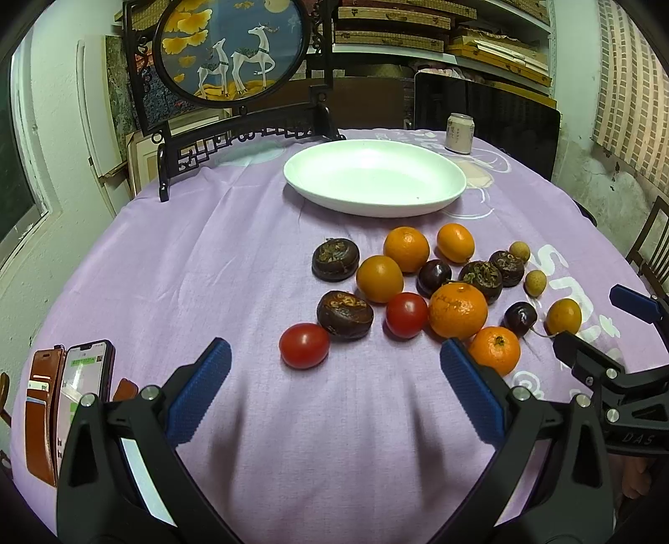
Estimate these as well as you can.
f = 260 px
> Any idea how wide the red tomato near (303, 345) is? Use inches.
1.3 in
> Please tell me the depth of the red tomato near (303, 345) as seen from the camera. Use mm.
151 mm
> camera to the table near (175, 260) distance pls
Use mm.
250 mm
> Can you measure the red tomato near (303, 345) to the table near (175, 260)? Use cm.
19.5 cm
